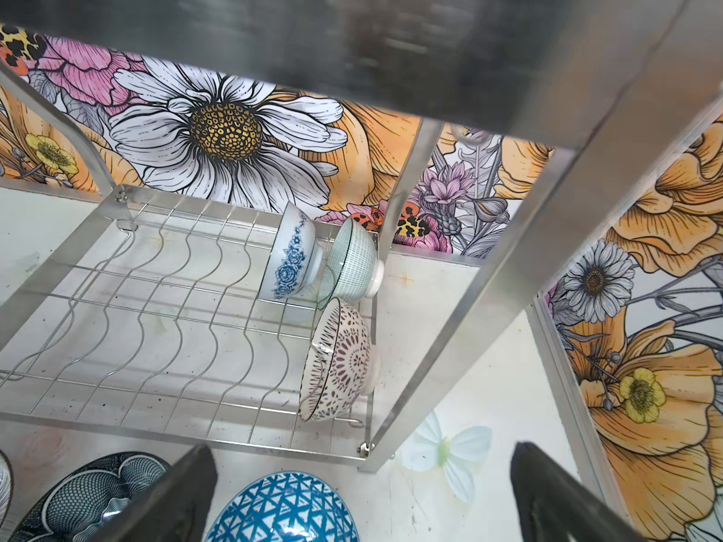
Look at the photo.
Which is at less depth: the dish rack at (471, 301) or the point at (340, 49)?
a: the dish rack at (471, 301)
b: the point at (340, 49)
b

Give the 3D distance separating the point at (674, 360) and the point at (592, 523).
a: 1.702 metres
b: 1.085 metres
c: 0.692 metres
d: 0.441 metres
d

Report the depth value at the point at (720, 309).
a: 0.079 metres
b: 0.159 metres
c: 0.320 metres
c

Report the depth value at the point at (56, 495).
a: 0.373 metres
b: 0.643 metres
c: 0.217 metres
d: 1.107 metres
c

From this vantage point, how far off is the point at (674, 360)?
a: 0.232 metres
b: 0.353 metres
b

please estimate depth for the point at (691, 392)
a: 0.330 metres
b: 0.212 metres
a

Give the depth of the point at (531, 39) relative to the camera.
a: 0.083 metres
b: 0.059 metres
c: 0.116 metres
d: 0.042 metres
b

